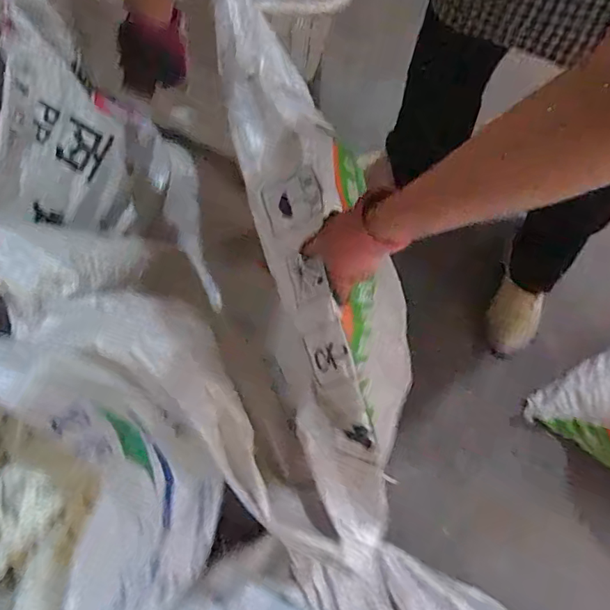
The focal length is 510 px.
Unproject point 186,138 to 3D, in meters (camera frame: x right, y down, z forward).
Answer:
(-0.219, -0.309, 0.896)

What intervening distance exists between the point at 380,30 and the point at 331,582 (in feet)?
3.552

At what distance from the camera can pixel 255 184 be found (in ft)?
2.041

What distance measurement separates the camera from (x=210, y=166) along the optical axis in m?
0.937

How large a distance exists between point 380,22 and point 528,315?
0.690 metres

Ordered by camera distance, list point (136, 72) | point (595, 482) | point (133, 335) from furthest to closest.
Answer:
point (595, 482) → point (136, 72) → point (133, 335)

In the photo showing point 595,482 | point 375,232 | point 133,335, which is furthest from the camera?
point 595,482

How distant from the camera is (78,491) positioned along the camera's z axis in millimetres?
624

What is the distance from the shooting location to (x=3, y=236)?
1.776ft

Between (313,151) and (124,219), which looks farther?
(124,219)

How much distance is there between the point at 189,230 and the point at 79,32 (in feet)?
1.249

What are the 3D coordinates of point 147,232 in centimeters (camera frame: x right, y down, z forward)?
(-28.8, -13.4, 88.9)

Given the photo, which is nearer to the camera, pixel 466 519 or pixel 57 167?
pixel 57 167

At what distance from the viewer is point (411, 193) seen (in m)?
0.437

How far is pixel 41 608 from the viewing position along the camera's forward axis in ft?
1.921

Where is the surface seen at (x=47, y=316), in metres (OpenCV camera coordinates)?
(-0.292, 0.012, 0.554)

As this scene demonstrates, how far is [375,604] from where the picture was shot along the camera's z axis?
86.4 centimetres

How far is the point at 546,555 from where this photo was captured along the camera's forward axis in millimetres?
949

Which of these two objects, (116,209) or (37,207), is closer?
(37,207)

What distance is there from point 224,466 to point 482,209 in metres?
0.355

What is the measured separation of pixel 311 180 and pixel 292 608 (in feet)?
2.191

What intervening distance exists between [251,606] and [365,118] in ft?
3.171

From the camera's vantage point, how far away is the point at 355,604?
2.815 feet
